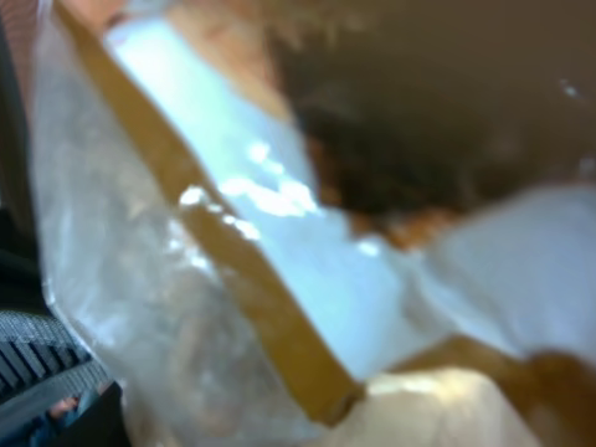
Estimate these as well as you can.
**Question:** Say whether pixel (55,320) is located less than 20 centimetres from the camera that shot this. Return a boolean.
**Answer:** true

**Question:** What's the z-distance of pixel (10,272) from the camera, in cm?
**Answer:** roughly 9.6 centimetres

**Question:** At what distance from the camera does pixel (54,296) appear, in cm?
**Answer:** roughly 9.4 centimetres

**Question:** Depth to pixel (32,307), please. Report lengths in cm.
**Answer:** roughly 9.0 centimetres

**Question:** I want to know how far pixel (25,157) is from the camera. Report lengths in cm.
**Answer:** roughly 39.6 centimetres

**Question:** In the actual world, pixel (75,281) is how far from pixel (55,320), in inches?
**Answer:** roughly 0.4 inches

